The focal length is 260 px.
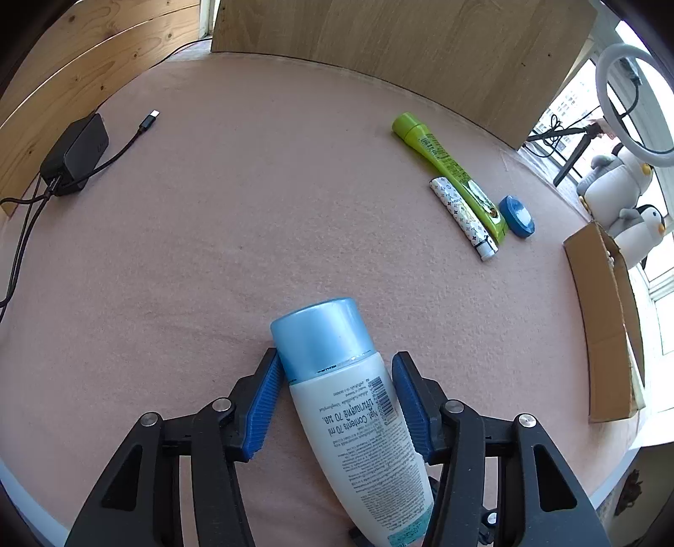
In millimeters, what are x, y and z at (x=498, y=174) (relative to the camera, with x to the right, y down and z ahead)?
(204, -143, 262)

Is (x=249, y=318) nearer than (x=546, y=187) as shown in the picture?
Yes

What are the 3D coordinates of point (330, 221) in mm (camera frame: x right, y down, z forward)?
(-5, -42, 162)

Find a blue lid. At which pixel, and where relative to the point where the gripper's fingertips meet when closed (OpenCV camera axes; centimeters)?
(517, 216), offset (18.4, -10.8, 8.3)

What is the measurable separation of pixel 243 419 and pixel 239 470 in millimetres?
56

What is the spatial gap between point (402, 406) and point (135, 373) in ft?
0.432

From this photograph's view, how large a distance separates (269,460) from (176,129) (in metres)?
0.254

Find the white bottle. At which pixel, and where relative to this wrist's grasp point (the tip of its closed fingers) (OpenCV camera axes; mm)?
(358, 428), offset (8, 21, -39)

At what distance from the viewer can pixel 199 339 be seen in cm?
11.6

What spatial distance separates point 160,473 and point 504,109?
1.715 ft

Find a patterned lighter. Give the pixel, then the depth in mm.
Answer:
(463, 216), 188 mm

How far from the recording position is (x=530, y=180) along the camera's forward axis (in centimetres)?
29.8

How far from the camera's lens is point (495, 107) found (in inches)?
11.14

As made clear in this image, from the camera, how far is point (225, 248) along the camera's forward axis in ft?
0.450

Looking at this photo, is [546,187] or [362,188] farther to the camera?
[546,187]

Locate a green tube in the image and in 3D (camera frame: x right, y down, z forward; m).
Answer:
(448,168), at (0.101, -0.109, 0.205)

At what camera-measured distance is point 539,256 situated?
223mm

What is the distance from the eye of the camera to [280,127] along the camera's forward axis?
0.619ft

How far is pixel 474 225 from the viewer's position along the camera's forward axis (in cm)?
18.7

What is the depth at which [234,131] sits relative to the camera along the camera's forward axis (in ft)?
0.574

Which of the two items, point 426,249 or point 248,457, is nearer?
point 248,457
